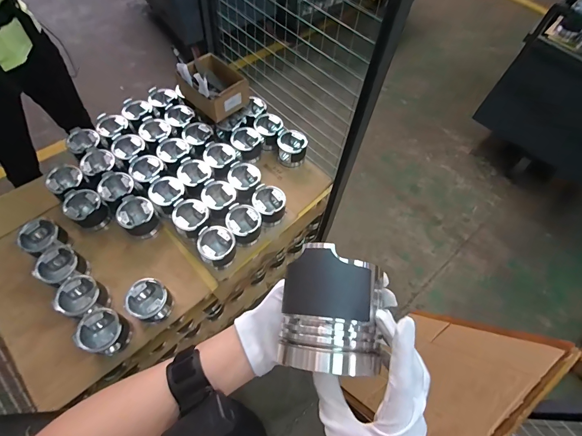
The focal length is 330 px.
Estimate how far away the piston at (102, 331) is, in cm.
79.8
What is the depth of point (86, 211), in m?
0.90
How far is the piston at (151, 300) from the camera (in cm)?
84.1
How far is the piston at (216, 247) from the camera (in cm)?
92.1
